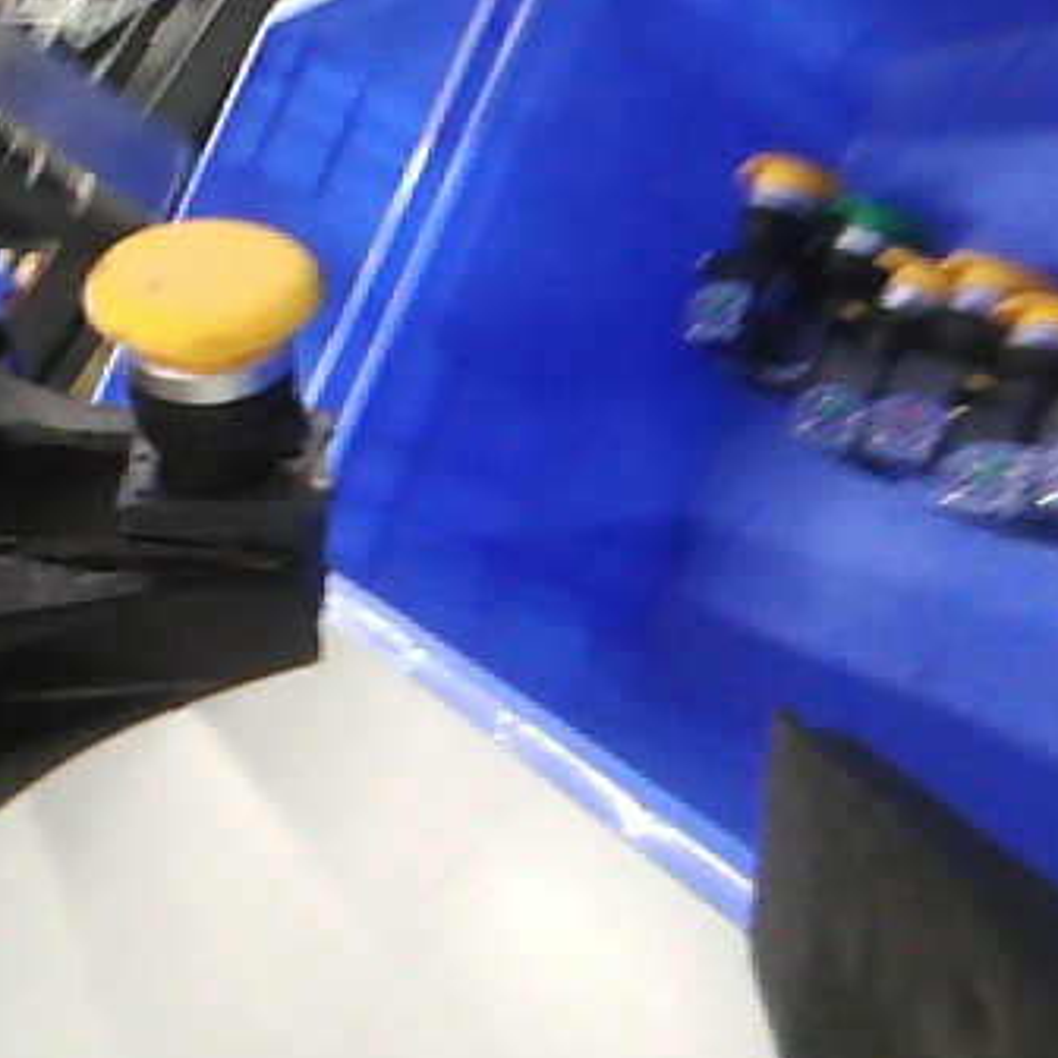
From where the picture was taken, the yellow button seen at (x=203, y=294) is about 25 cm away.
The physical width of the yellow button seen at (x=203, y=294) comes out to 4 cm.
